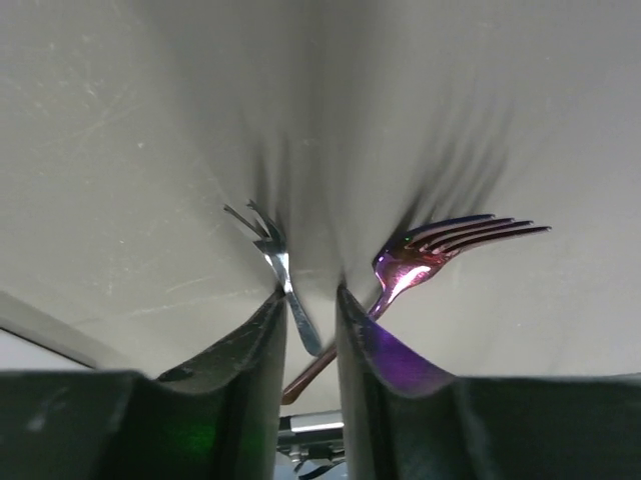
Which is farther away in this picture, the point at (180,267) or the point at (634,347)?
Answer: the point at (634,347)
What's the distance between the point at (179,39) and the point at (518,71)? Report lengths in cm.
Answer: 6.7 cm
distance from camera to the point at (518,71)? Report lengths in cm.
Answer: 8.0 cm
